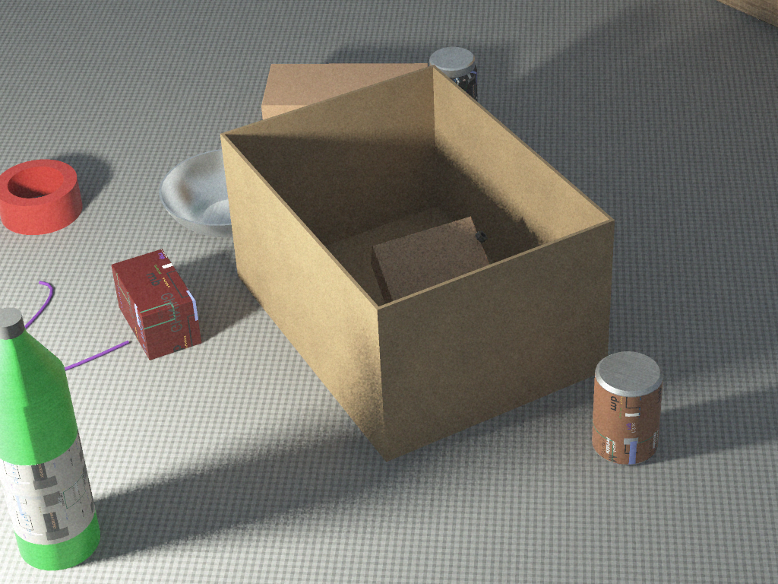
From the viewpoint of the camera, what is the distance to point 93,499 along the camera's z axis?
5.762 ft

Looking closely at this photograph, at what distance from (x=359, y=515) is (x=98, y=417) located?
354 millimetres

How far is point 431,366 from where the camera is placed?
5.934 ft

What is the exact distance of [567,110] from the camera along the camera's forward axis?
2.418m

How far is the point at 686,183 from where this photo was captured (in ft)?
7.411

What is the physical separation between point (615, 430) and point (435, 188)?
1.768 ft

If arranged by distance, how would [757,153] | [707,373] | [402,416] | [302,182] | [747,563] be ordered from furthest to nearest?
1. [757,153]
2. [302,182]
3. [707,373]
4. [402,416]
5. [747,563]

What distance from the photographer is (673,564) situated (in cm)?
171.9

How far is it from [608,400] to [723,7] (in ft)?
3.507

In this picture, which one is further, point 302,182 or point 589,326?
point 302,182

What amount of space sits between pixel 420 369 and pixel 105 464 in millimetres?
380

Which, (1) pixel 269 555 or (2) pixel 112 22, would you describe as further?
(2) pixel 112 22

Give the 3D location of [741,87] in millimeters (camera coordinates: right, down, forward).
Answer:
(522, -303, 2447)

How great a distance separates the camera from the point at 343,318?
1.824 metres

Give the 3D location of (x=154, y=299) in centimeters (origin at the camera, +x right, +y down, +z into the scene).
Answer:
(-28.3, 1.0, 199.4)

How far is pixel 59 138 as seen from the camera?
2418 millimetres

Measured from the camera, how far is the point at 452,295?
1.765m
